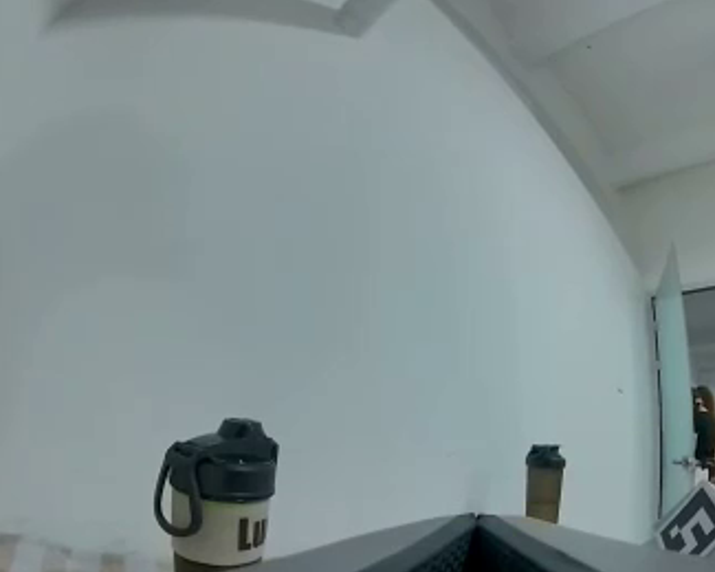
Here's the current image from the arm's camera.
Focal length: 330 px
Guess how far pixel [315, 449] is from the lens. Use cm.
I'd say 53.2 centimetres.
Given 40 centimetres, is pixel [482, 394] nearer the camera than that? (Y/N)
N
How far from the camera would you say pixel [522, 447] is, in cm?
Depth: 79.9 centimetres.
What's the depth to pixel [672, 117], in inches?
66.9 inches from the camera.
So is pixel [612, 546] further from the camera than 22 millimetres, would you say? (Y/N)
Y
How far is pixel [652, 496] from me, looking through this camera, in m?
It's about 1.421 metres away.
